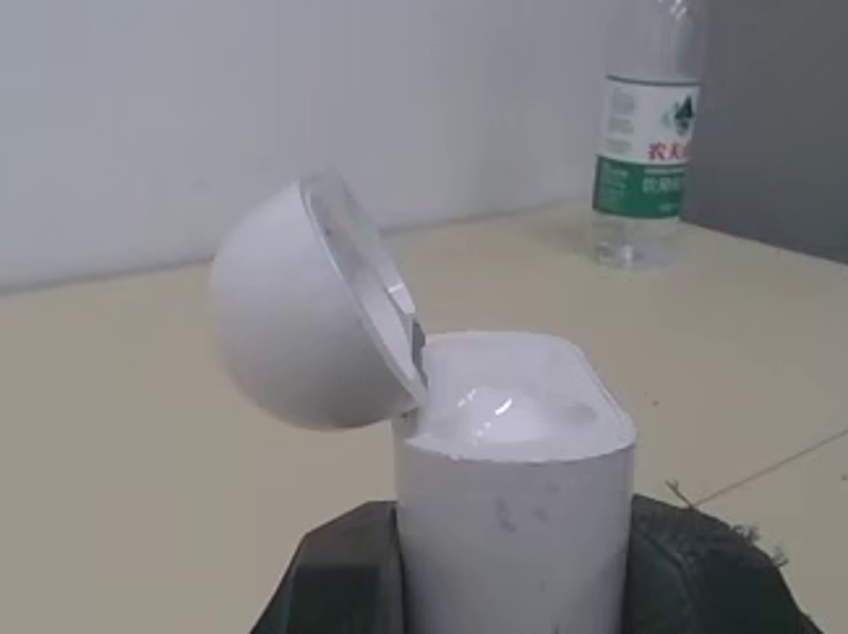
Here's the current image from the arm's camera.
From this photo, how wide is the lid at (317, 330)? [millimeters] 16
Please tell me the depth of the lid at (317, 330) as seen from the camera. [millimeters] 78
